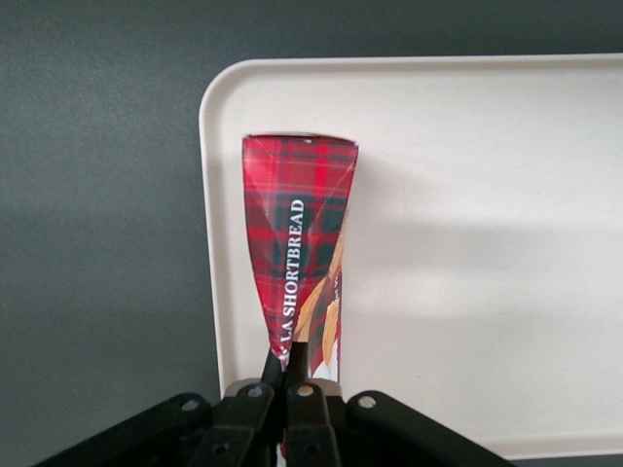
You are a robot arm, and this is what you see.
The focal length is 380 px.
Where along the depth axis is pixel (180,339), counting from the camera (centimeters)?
25.0 centimeters
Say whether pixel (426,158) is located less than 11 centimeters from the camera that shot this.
nope
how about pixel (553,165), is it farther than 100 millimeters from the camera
yep
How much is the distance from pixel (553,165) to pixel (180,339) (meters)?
0.266 meters
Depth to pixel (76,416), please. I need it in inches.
10.1 inches
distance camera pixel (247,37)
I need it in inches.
8.7 inches
